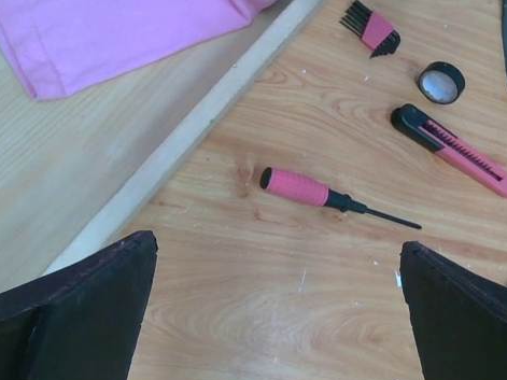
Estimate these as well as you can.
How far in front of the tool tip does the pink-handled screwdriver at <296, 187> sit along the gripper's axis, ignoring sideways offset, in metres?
About 0.140 m, forward only.
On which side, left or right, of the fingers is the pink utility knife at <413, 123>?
Pretty sure it's right.
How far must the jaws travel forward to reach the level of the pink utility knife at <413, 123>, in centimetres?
22.3 cm.
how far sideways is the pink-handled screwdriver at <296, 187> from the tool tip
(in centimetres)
Roughly 1.3 cm to the right.
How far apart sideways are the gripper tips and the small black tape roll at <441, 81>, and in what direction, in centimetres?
It's 15.2 cm to the right.
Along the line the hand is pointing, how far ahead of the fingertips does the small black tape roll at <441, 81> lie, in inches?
10.3 in along the approach axis.
